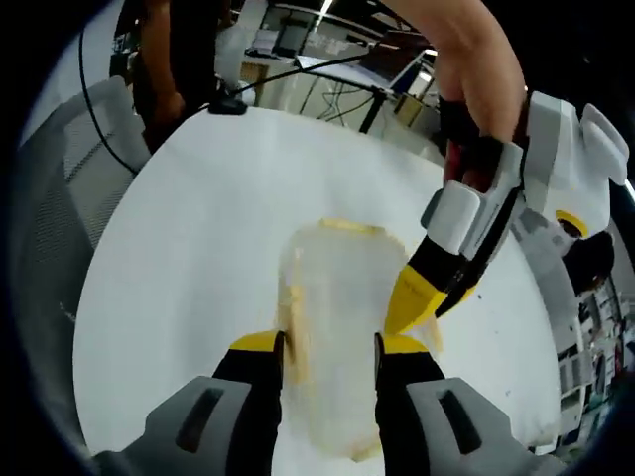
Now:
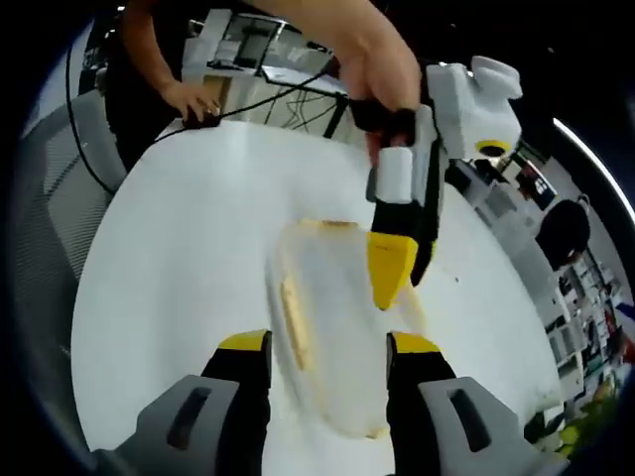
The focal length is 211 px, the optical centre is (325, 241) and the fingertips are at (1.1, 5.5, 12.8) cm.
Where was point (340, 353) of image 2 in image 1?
[340, 369]
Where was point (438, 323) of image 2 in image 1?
[452, 351]
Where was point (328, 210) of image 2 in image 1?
[356, 212]
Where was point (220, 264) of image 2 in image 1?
[235, 259]
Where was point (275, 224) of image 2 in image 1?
[297, 222]
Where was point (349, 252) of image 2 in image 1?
[371, 260]
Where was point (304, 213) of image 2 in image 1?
[329, 213]
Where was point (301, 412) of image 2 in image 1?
[291, 426]
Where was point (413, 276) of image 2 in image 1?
[437, 312]
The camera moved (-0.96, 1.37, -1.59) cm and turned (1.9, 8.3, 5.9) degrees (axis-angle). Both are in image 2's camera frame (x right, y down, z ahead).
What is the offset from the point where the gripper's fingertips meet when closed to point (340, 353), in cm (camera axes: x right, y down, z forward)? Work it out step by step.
Same point in image 1: (340, 369)
Lens distortion: too large to triangulate
Depth by eye ~ 18.8 cm
Right of the camera ~ 1.5 cm
Down from the camera ~ 11.2 cm
Offset = (right, down, depth) - fingertips = (1.5, 11.2, 18.8) - (1.1, 5.5, 12.8) = (0.4, 5.7, 6.0) cm
Is that point where the fingertips would close? no
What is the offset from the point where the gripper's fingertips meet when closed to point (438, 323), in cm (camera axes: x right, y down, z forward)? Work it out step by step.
Same point in image 1: (452, 351)
Lens distortion: too large to triangulate
Depth by eye ~ 26.1 cm
Right of the camera ~ 16.6 cm
Down from the camera ~ 12.1 cm
Offset = (right, down, depth) - fingertips = (16.6, 12.1, 26.1) - (1.1, 5.5, 12.8) = (15.5, 6.6, 13.3) cm
Is that point where the fingertips would close? no
